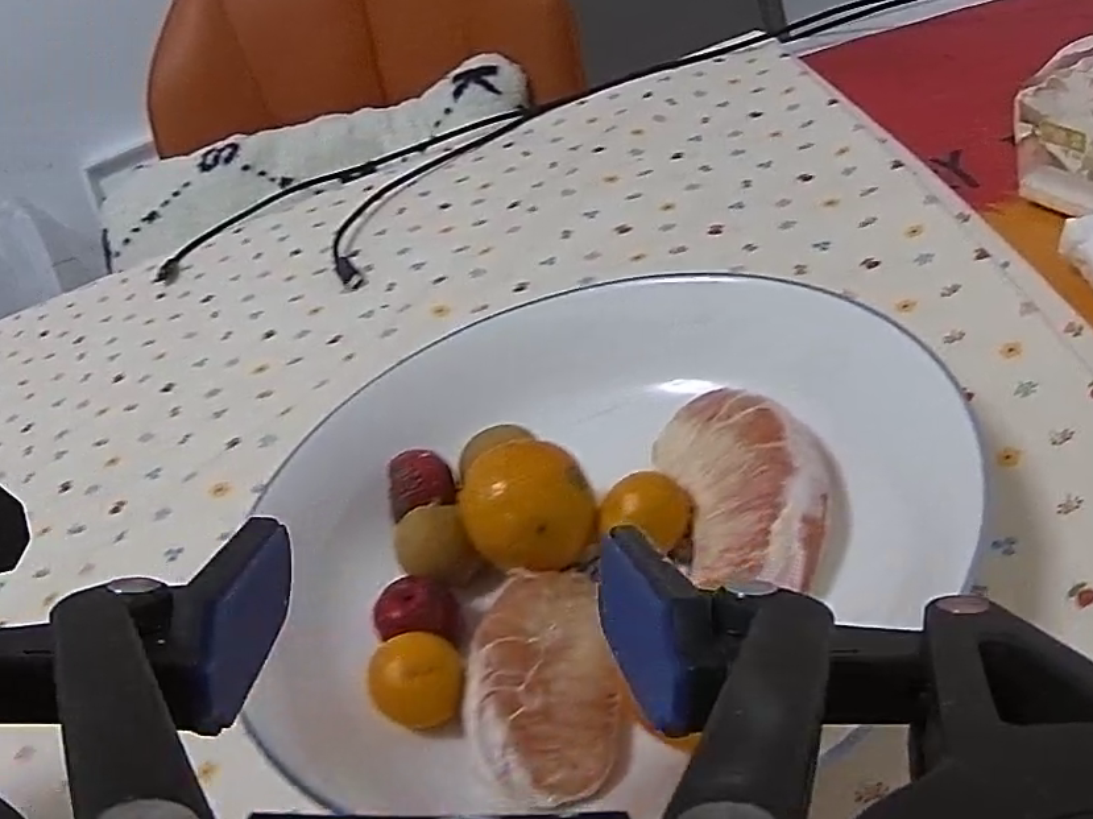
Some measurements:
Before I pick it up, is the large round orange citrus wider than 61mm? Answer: Nope.
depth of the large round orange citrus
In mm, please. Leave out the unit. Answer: 258
